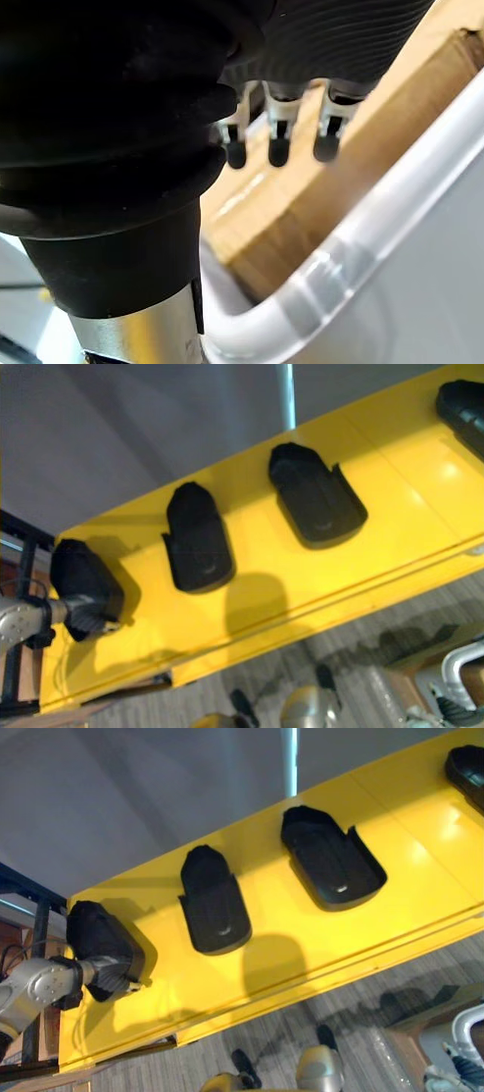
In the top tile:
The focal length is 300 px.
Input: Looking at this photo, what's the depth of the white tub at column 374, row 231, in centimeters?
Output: 16.9 cm
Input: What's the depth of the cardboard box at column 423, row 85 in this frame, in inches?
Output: 8.8 in
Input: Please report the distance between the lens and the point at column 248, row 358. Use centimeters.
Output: 16.0 cm
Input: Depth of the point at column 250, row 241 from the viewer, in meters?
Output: 0.201 m
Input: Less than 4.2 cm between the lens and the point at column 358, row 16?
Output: no
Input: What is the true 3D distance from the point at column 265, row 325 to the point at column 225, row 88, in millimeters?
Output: 140 mm
